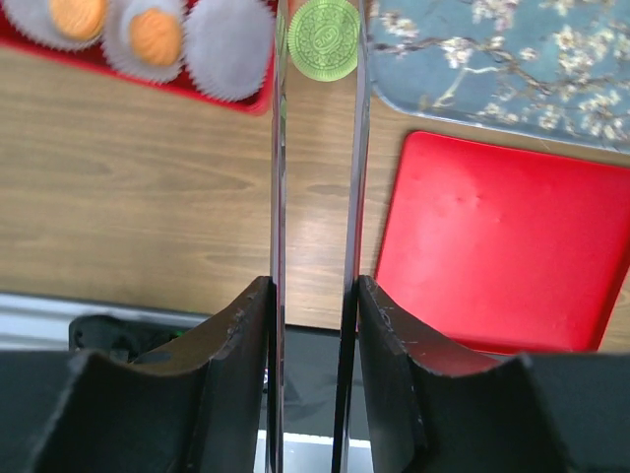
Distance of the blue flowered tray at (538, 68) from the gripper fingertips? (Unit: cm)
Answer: Roughly 30.9 cm
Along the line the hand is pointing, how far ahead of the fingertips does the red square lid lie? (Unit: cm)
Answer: Roughly 14.8 cm
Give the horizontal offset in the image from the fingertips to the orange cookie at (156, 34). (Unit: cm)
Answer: 12.2 cm to the left
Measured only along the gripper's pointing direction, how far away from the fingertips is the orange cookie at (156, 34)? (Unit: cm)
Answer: Roughly 22.7 cm
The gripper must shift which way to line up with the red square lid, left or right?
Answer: Right
